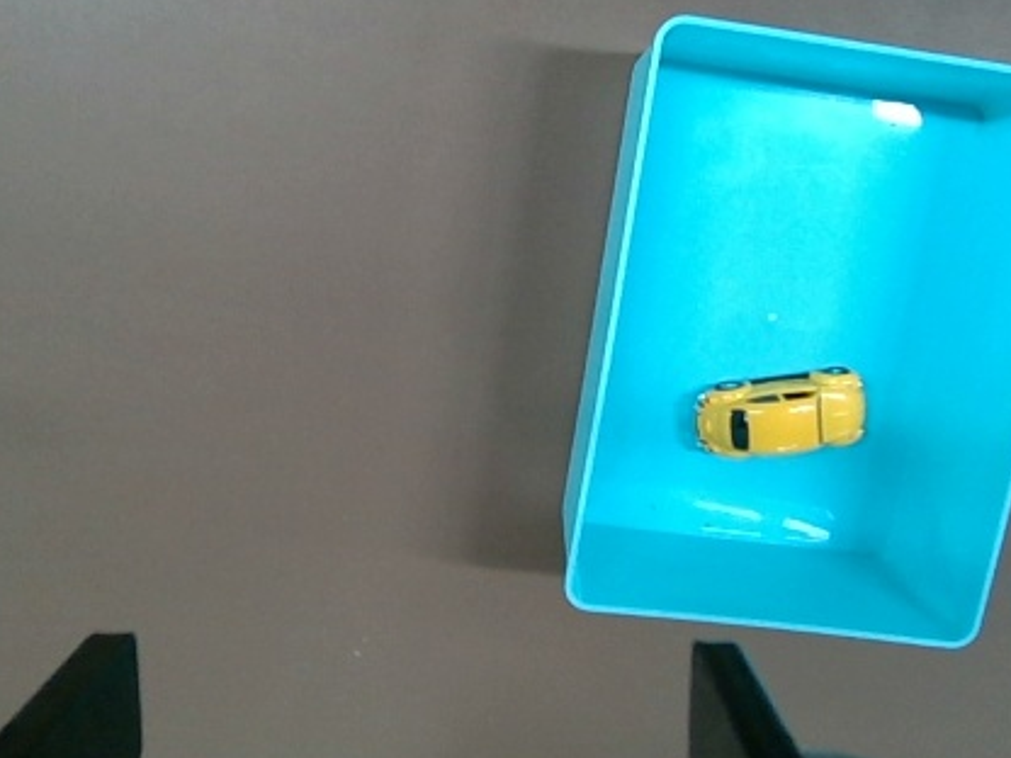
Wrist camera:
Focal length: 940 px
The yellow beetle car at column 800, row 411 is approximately 1.8 inches in width.
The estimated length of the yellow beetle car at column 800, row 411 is 4.1 inches.
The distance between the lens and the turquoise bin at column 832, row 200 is 23.0 inches.
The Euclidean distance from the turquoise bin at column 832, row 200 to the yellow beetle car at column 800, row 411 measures 5.2 inches.
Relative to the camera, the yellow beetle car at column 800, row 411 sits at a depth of 22.7 inches.
